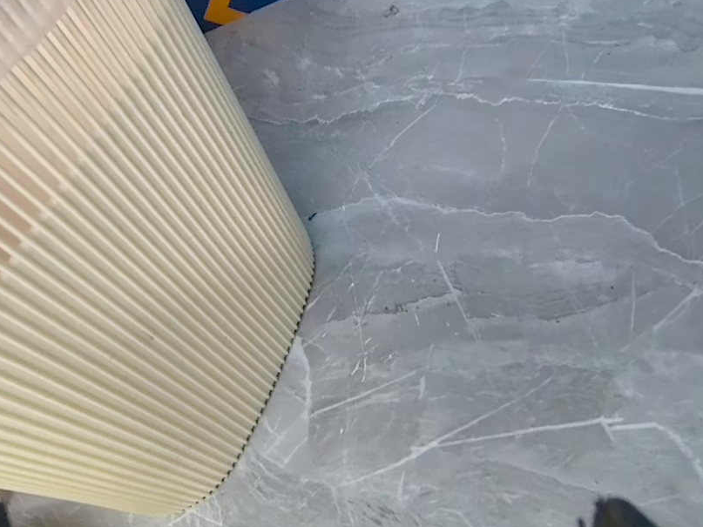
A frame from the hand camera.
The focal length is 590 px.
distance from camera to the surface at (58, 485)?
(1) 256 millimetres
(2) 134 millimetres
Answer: 1
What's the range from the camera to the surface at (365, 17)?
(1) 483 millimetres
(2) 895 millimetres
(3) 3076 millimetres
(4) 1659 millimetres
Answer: 1
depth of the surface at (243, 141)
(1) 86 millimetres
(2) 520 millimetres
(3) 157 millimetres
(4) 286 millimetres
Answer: 4
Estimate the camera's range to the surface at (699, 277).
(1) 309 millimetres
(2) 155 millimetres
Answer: 1
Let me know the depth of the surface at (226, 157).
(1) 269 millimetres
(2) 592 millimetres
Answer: 1
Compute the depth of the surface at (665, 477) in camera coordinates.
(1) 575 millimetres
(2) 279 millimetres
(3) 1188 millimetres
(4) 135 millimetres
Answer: 2
